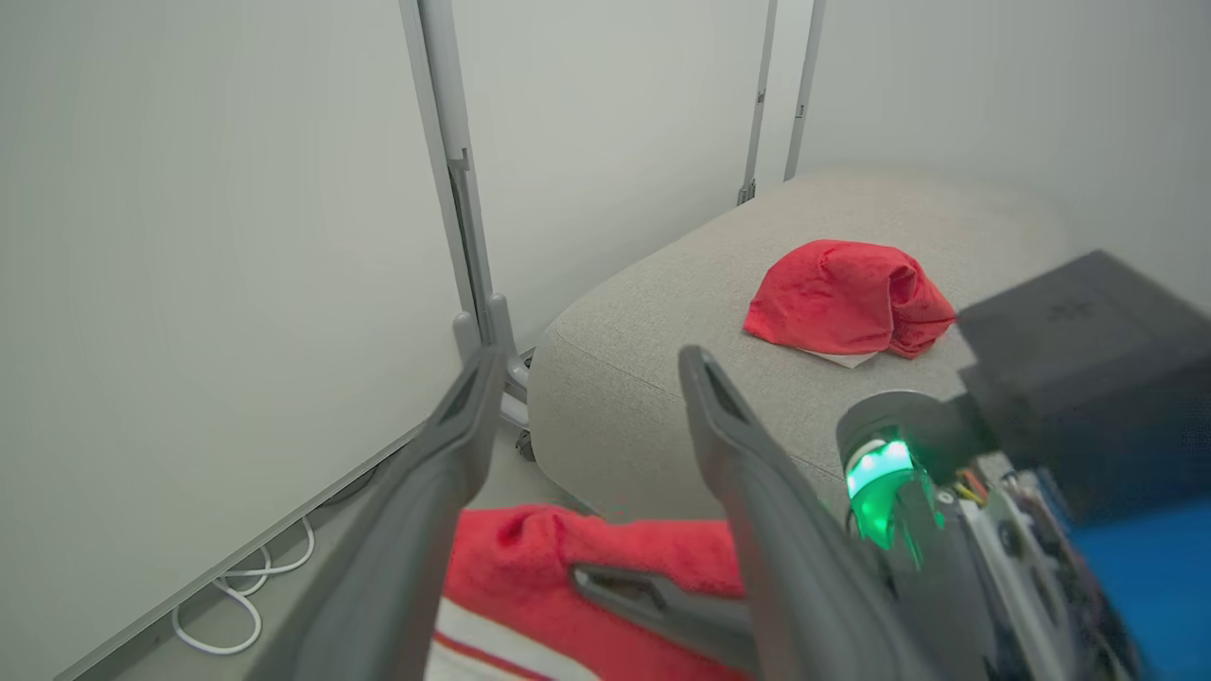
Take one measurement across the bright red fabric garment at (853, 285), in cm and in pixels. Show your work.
Actual span ~ 10.7 cm
Edge pixels: (845, 354), (858, 243)
Span in the image = sqrt((858 - 845)**2 + (354 - 243)**2) = 112 px
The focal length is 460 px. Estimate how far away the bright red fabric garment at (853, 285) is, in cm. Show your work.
Distance from the camera = focal length * actual span / span in the image = 460 * 10.7 / 112 = 43.9 cm
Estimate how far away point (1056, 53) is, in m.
0.906
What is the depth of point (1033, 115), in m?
0.975
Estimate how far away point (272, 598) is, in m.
0.635
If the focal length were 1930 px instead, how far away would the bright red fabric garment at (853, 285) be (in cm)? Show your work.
Distance from the camera = focal length * actual span / span in the image = 1930 * 10.7 / 112 = 184.4 cm
